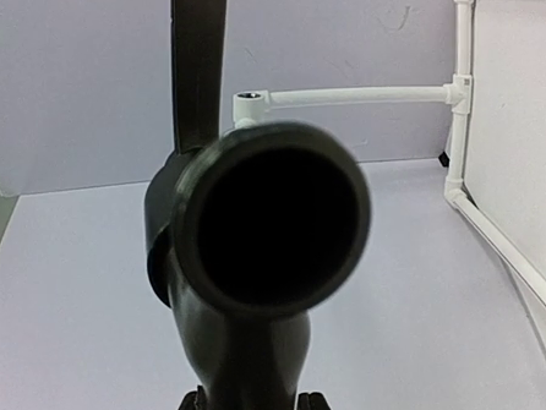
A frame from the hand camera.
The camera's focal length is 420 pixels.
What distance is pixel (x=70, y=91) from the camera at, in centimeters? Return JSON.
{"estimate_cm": 68.3}
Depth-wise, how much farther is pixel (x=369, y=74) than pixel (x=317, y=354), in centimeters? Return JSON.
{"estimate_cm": 16.3}
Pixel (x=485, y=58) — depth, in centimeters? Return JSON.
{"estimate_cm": 58.2}
